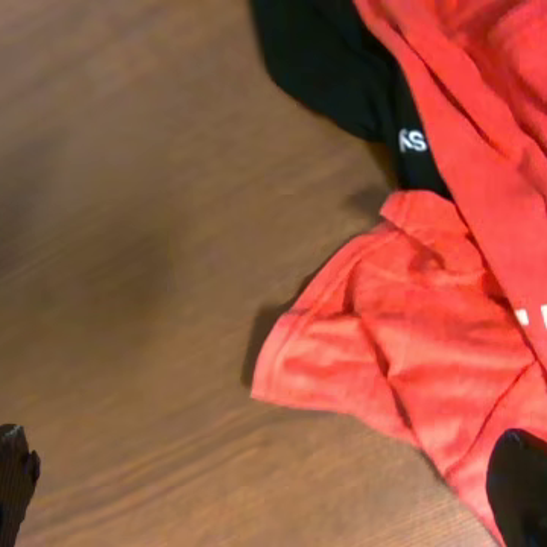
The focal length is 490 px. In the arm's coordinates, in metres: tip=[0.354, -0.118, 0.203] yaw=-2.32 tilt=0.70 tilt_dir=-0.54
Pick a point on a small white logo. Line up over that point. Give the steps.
Small white logo: at (411, 137)
Where the gripper would land: (320, 418)
Gap right in the image: about 0.059 m
Gap up in the image: about 0.158 m
Image right, in the arm's axes = (cos(yaw), sin(yaw)) = (cos(-2.32), sin(-2.32)) = (-0.681, -0.732)
Image up, in the arm's axes = (-sin(yaw), cos(yaw)) = (0.732, -0.681)
Move = gap right * image right + gap up * image up = 0.059 * (-0.681, -0.732) + 0.158 * (0.732, -0.681) = (0.075, -0.151) m
Target = tip + move = (0.354, -0.118) + (0.075, -0.151) = (0.429, -0.269) m
Distance to move = sqrt(0.075^2 + (-0.151)^2) = 0.169 m
Lined up to begin with (within 0.02 m)? 0.169 >= 0.02, so no
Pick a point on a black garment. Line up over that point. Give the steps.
Black garment: at (330, 63)
Where the gripper would land: (320, 418)
Gap right in the image: about 0.015 m
Gap up in the image: about 0.225 m
Image right, in the arm's axes = (cos(yaw), sin(yaw)) = (cos(-2.32), sin(-2.32)) = (-0.681, -0.732)
Image up, in the arm's axes = (-sin(yaw), cos(yaw)) = (0.732, -0.681)
Move = gap right * image right + gap up * image up = 0.015 * (-0.681, -0.732) + 0.225 * (0.732, -0.681) = (0.154, -0.164) m
Target = tip + move = (0.354, -0.118) + (0.154, -0.164) = (0.508, -0.282) m
Distance to move = sqrt(0.154^2 + (-0.164)^2) = 0.225 m
Lined up to begin with (within 0.02 m)? 0.225 >= 0.02, so no
